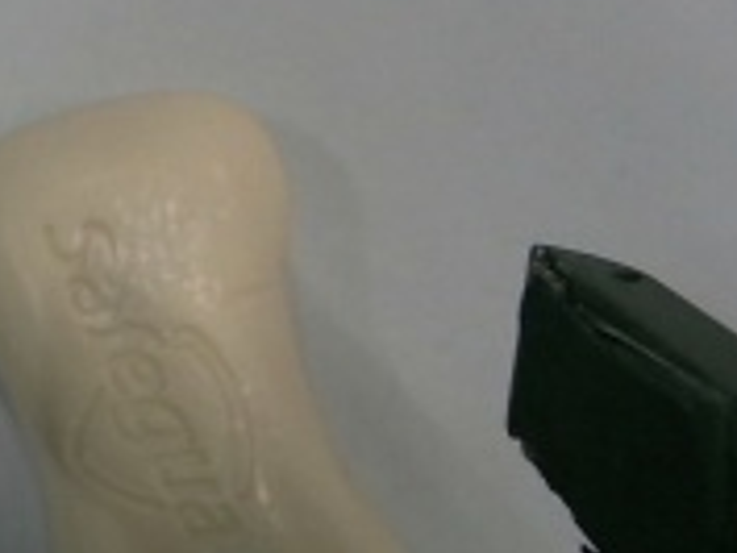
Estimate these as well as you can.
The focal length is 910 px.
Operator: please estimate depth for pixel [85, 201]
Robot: 0.122 m.
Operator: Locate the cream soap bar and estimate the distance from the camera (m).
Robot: [189, 426], 0.121 m
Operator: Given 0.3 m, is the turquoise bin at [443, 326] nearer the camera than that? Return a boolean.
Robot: No turquoise bin visible.
